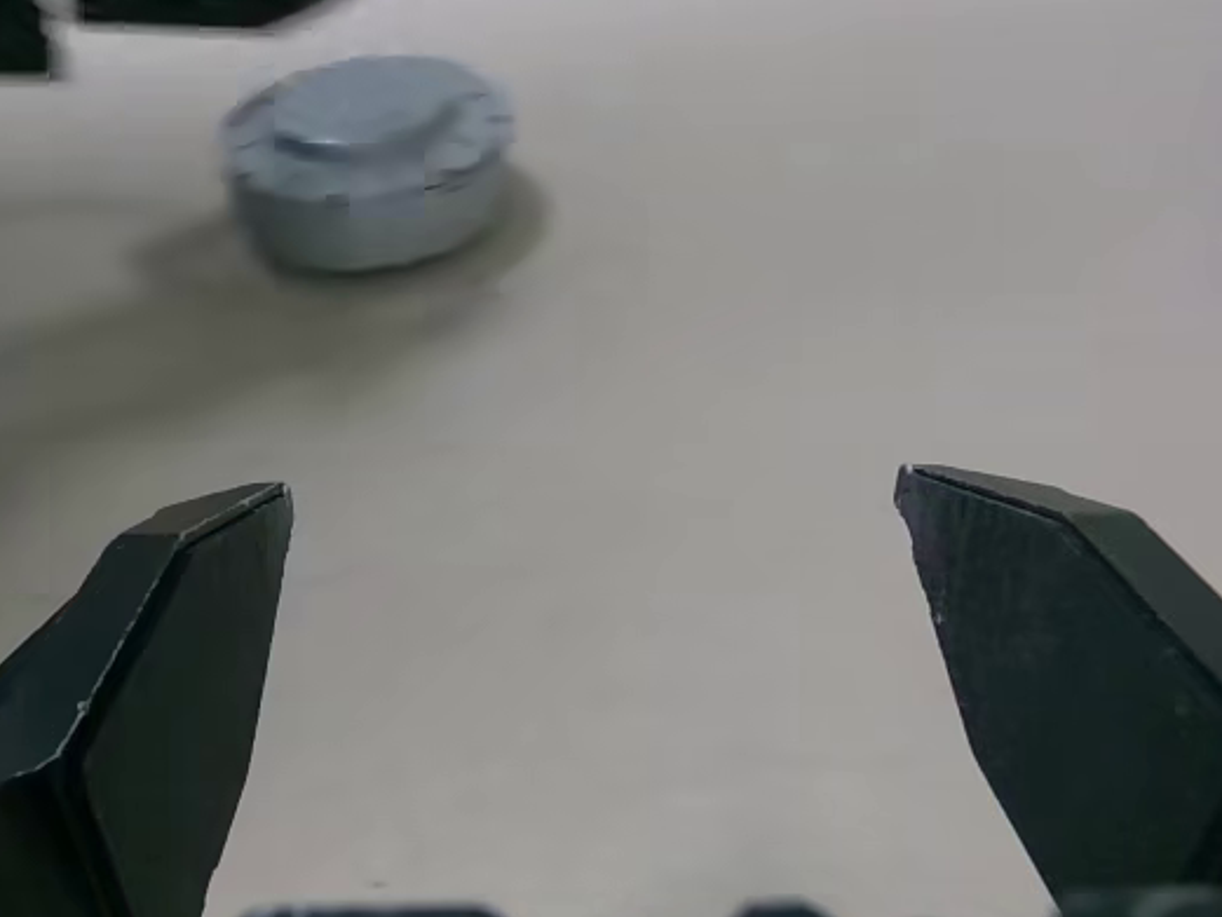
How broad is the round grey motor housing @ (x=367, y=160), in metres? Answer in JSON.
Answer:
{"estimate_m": 0.083}
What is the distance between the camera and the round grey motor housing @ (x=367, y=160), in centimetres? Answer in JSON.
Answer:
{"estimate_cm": 26.7}
